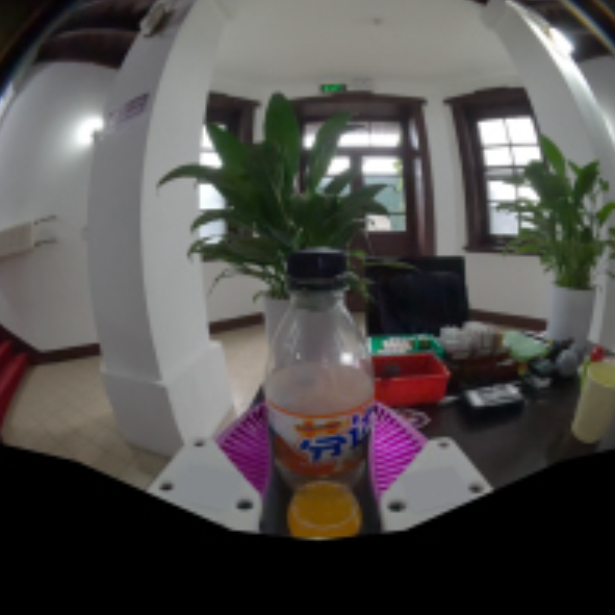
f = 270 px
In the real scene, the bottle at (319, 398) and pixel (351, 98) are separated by 4.41 meters, point to point.
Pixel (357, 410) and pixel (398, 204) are 4.23 meters apart.
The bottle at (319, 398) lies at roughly 0.10 meters from the camera.
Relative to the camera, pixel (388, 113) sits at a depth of 3.36 meters.
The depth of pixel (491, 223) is 3.06 meters.
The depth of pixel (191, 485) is 0.07 meters.
